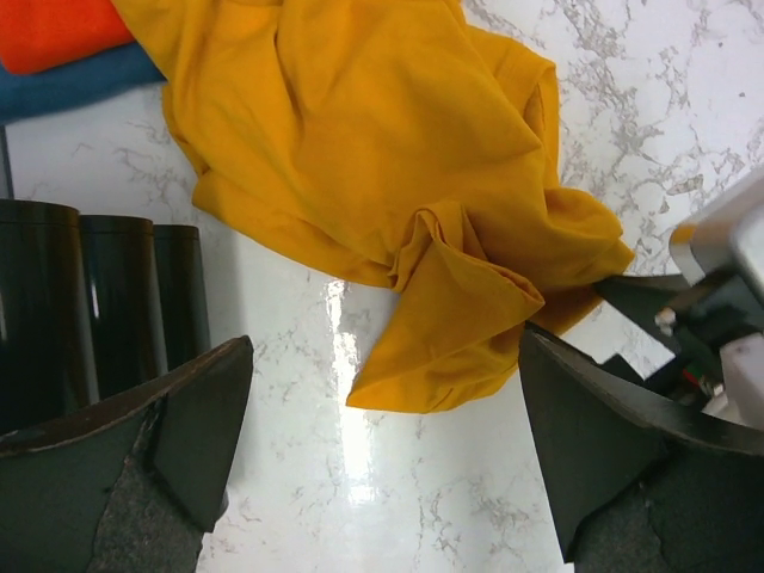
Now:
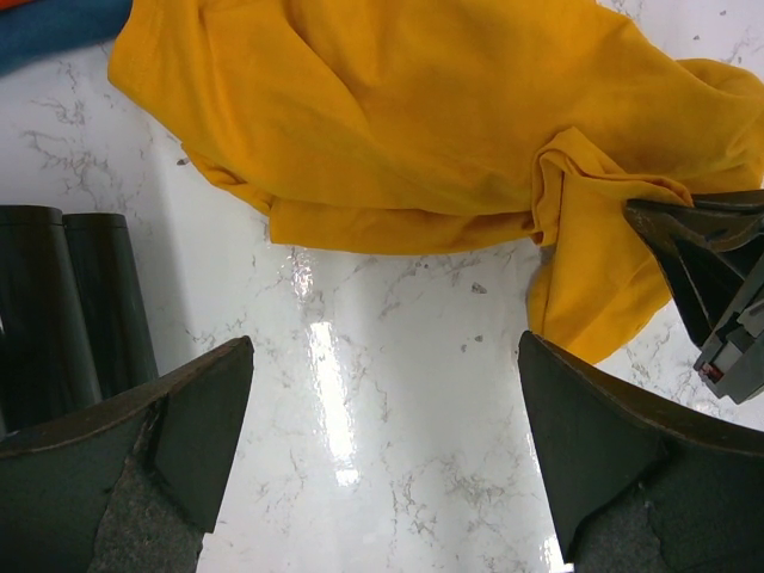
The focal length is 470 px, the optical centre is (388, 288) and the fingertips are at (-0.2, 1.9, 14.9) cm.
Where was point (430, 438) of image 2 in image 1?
[460, 458]
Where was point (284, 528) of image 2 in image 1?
[315, 531]
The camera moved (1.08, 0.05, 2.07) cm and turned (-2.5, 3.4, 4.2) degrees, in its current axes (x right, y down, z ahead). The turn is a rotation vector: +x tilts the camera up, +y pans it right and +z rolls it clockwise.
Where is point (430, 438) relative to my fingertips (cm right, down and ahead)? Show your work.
In image 1: (460, 458)
Lens distortion: small
Without the rotation = (460, 458) rotated by (2.5, -3.4, -4.2) degrees = (442, 429)
Parallax in x = 442 - 430 = 12 px
Pixels from centre = 442 - 388 = 54 px
Depth = (focal length · move right - pixels from centre · move ahead) / parallax = (470 · 1.08 - 54 · 2.07) / 12 = (507.6 - 111.78) / 12 = 395.82 / 12 = 33.0 cm
Right of the camera = (x - centre x) · depth / focal length = (430 - 388) · 33.0 / 470 = 2.9 cm
Down from the camera = (y - centre y) · depth / focal length = (438 - 288) · 33.0 / 470 = 10.5 cm
From the fingertips = (right, down, depth) - fingertips = (2.9, 10.5, 33.0) - (-0.2, 1.9, 14.9) = (3.1, 8.6, 18.1) cm
Would closing now pinch that exact spot? no
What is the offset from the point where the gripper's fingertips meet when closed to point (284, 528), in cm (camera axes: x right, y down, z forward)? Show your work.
In image 1: (315, 531)
Lens distortion: small
Without the rotation = (315, 531) rotated by (2.5, -3.4, -4.2) degrees = (305, 513)
Parallax in x = 305 - 284 = 21 px
Pixels from centre = 305 - 388 = -83 px
Depth = (focal length · move right - pixels from centre · move ahead) / parallax = (470 · 1.08 - (-83) · 2.07) / 21 = (507.6 - (-171.81)) / 21 = 679.41 / 21 = 32.4 cm
Right of the camera ≈ -7.3 cm
Down from the camera ≈ 16.7 cm
From the fingertips = (right, down, depth) - fingertips = (-7.3, 16.7, 32.4) - (-0.2, 1.9, 14.9) = (-7.1, 14.8, 17.5) cm
Would closing now pinch that exact spot? no
